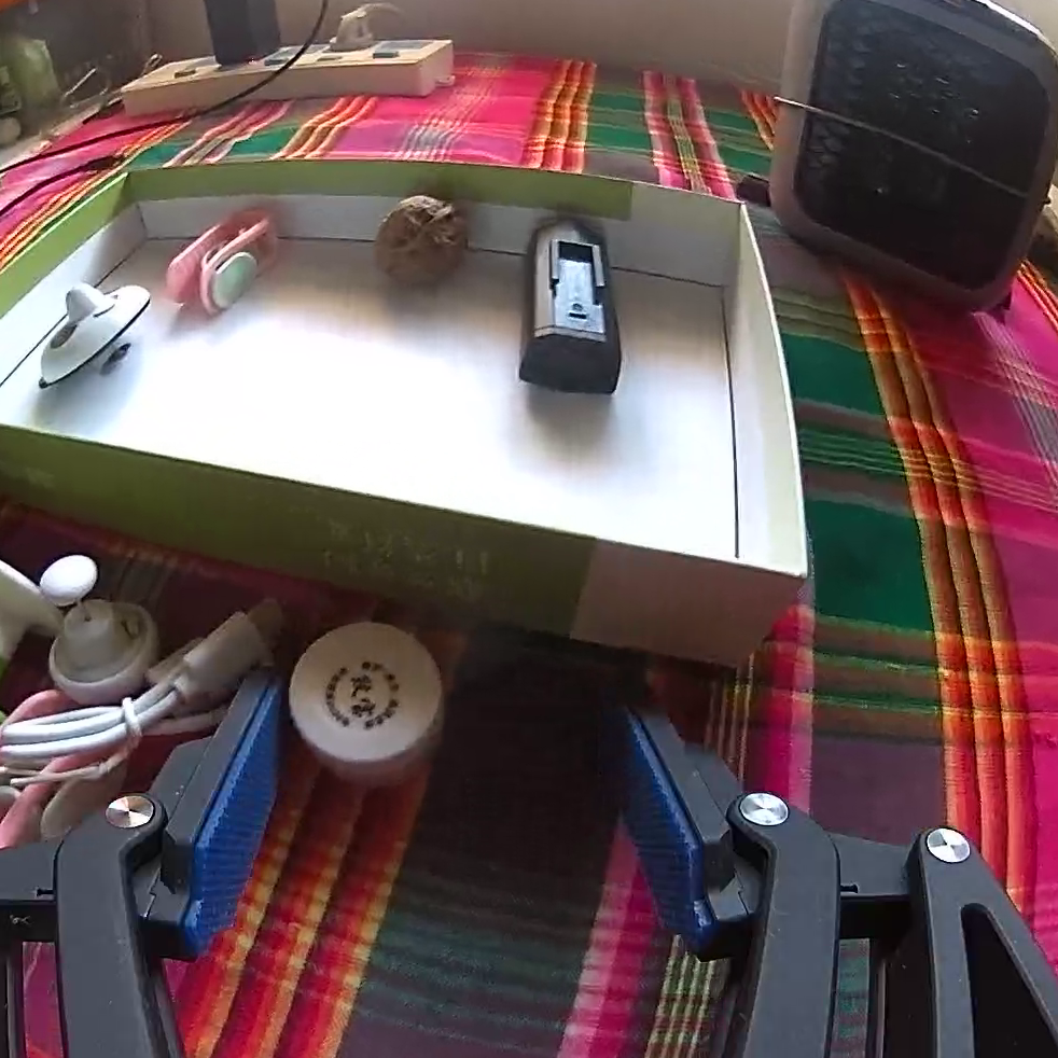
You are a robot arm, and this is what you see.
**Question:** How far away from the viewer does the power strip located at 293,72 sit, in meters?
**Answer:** 0.371 m, roughly.

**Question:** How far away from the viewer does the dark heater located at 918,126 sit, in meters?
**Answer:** 0.163 m, roughly.

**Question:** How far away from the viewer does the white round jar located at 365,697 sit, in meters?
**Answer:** 0.109 m, roughly.

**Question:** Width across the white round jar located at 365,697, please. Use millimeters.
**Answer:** My estimate is 27 mm.

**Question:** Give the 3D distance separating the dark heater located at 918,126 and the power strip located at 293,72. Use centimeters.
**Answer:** They're about 37.8 cm apart.

